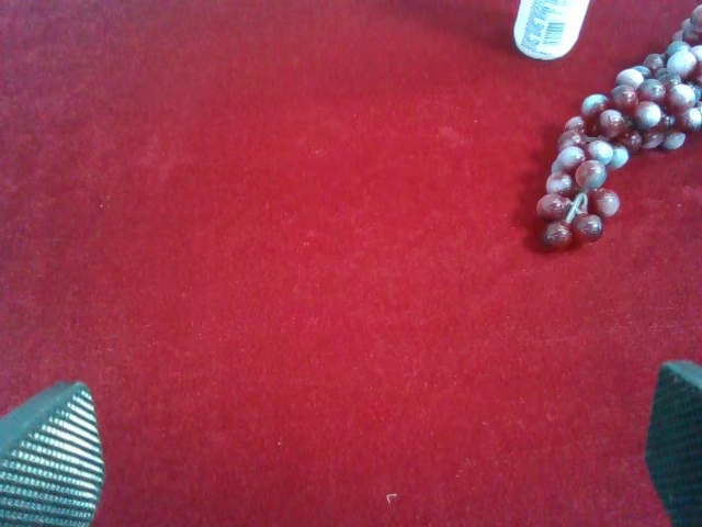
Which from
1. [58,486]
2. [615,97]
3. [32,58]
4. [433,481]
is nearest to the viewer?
[58,486]

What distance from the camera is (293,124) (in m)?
0.508

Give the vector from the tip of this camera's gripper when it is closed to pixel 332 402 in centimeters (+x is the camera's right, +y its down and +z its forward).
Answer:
(-1.6, 5.1, 26.3)

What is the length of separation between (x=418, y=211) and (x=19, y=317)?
0.263m

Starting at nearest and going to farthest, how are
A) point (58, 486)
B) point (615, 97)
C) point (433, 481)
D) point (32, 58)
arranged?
1. point (58, 486)
2. point (433, 481)
3. point (615, 97)
4. point (32, 58)

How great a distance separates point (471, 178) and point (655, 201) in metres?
0.129

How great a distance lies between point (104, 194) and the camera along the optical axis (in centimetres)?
46.4

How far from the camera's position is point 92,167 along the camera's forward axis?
0.478 meters

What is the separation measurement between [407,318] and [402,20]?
297mm

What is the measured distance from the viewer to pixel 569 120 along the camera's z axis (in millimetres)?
516

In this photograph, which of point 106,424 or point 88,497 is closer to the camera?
point 88,497

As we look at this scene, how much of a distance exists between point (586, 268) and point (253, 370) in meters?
0.224

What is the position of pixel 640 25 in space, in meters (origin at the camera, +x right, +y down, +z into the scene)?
(0.248, -0.208, 0.587)

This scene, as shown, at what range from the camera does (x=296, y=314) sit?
1.362ft

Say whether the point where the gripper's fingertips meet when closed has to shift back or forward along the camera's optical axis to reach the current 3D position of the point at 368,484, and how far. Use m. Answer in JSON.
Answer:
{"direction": "forward", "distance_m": 0.238}

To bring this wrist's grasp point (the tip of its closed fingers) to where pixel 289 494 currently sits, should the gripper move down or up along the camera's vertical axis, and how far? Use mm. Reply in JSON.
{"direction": "down", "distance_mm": 93}

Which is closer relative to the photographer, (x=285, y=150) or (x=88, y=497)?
(x=88, y=497)

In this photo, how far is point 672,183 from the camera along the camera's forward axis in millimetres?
485

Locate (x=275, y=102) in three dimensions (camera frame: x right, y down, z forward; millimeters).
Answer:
(-61, -126, 521)

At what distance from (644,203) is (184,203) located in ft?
1.051

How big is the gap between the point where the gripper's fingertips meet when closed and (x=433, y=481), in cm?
25.8

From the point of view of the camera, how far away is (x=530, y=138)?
506 mm

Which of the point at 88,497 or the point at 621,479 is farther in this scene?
the point at 621,479

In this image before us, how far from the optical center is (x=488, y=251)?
446 millimetres

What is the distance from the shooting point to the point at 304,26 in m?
0.574

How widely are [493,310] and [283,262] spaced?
0.138 metres

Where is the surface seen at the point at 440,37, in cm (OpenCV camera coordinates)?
(7.3, -19.2, 57.0)
